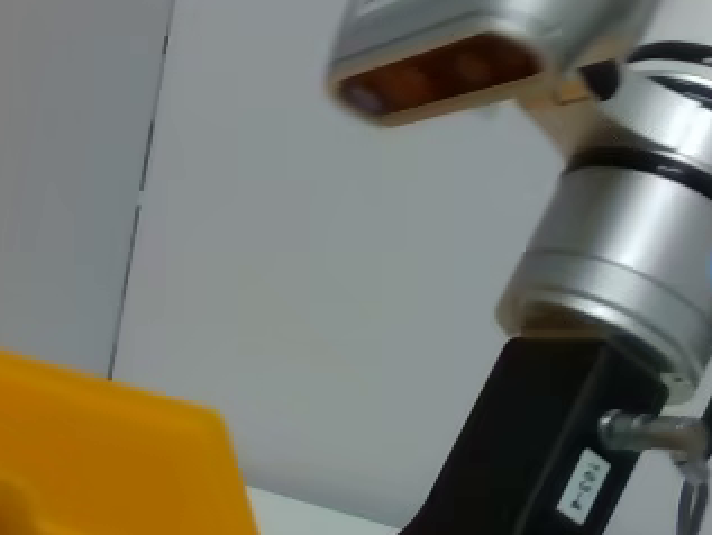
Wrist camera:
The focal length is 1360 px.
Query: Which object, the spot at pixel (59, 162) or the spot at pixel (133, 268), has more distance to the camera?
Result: spot at pixel (133, 268)
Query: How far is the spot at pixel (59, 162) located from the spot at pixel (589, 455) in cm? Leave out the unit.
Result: 47.7
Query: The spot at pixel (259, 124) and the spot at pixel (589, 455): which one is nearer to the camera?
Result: spot at pixel (589, 455)
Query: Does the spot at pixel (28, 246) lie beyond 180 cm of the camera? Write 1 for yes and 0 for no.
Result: 0
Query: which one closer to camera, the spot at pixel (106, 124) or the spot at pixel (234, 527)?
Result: spot at pixel (234, 527)
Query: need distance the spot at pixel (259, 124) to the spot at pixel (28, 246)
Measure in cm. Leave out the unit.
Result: 18.8
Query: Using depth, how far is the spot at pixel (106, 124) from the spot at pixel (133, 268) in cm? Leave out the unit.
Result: 11.5
